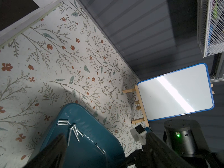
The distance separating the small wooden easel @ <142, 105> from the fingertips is 0.42 m.
